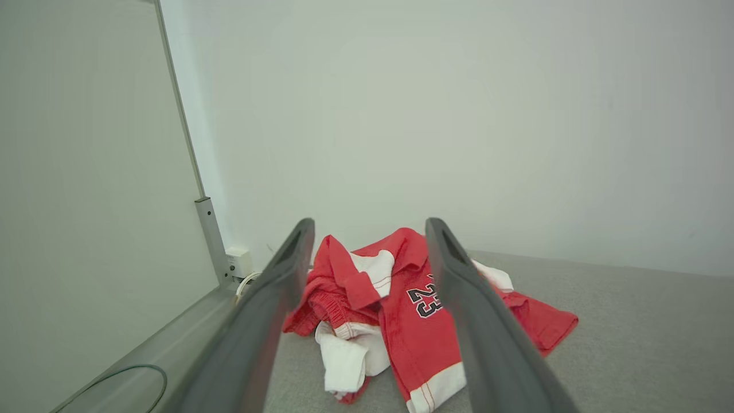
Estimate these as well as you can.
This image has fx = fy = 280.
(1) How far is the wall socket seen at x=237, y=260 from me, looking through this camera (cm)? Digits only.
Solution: 84.9
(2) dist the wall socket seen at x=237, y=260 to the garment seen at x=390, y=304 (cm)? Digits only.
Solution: 72.2
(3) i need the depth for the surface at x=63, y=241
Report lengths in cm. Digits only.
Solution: 51.9
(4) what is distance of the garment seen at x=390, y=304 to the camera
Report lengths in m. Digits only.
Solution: 0.260
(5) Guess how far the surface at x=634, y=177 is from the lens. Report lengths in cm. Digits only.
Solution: 47.7
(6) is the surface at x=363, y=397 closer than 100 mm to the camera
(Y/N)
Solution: N
